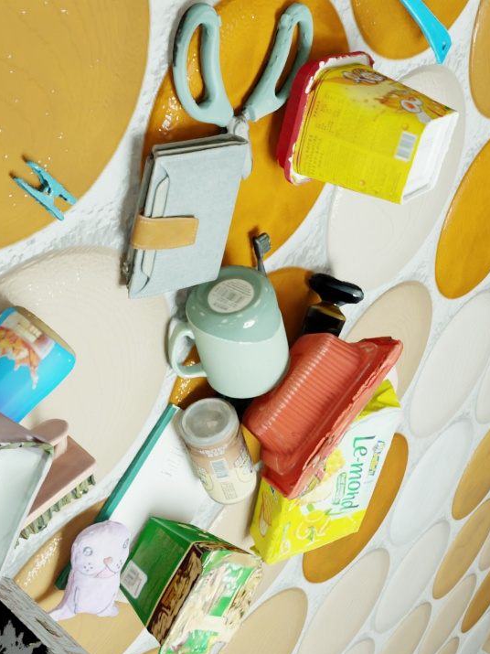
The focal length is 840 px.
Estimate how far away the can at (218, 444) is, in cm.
85.0
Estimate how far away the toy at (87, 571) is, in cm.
79.1
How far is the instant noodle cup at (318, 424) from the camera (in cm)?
83.4
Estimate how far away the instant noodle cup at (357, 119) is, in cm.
74.3
